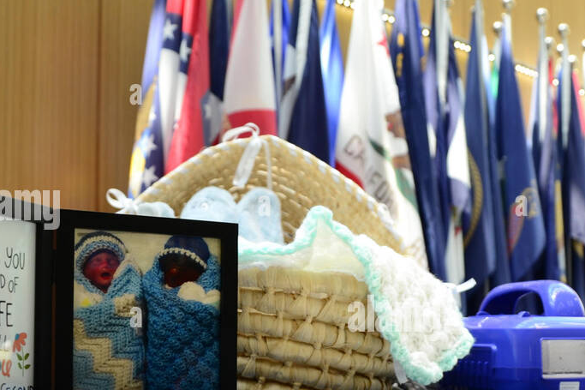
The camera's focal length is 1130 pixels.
greater camera distance (the woven basket, the flag at (481, 174)): the flag
the white crocheted blanket range from camera: 125 centimeters
distance camera to the framed photo of twin babies at (144, 345): 113 centimeters
